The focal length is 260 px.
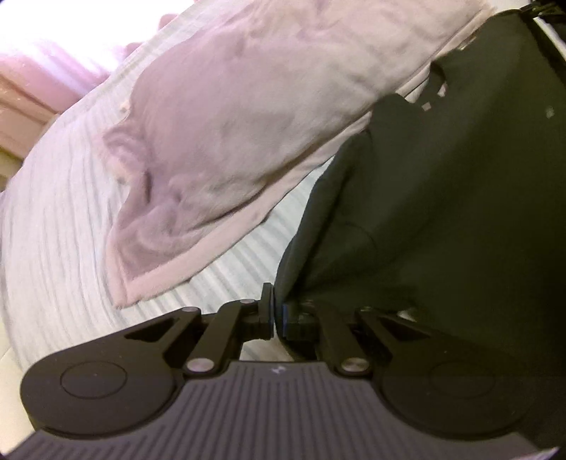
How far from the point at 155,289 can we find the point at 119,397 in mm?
207

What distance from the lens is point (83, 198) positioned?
31.3 centimetres

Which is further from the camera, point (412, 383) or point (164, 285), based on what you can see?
point (164, 285)

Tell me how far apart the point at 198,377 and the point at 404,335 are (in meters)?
0.067

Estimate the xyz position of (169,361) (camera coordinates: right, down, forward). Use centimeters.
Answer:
(-3.2, 3.5, 6.5)

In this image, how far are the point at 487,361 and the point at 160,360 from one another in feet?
0.300

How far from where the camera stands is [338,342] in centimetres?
7.4

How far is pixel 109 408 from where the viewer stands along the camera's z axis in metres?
0.040

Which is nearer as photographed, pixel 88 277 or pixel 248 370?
pixel 248 370

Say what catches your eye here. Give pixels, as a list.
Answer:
- dark green sweater (442, 212)

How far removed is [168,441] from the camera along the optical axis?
0.036 metres

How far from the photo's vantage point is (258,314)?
0.108m

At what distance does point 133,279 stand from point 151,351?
207mm

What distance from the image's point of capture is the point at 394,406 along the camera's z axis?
0.046m

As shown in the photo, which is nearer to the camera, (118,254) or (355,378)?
(355,378)

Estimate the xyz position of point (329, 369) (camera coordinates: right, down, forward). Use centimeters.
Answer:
(1.2, 3.4, 6.3)

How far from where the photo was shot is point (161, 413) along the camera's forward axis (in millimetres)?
43

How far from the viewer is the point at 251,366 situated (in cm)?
6.3
